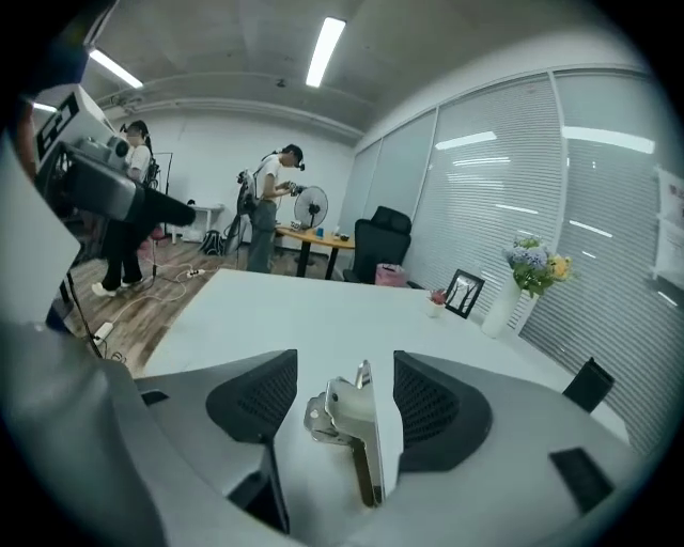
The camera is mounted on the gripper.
[request] Estimate the extra distance from the camera to pixel <337, 208> compared with pixel <321, 373>.
[reply] 118.8 in.
[request] What's the distance to pixel <389, 358> from the camera position?
[reply] 9.8 in.
[request] Find which of pixel <245, 173> and pixel <279, 144> lies farther from the camera.
[reply] Pixel <279, 144>.
[request] In this photo, does pixel <327, 209> lie less than 200 in from the point the shot was taken from? True or false?
[reply] True.
[request] Tell me the distance between the camera and pixel <269, 384>.
[reply] 2.5 in.
[request] how far away is pixel <269, 384> from pixel <327, 209>
[reply] 126.1 in.
[request] What distance separates pixel <279, 144> from pixel <389, 358>?
[reply] 150.1 in.
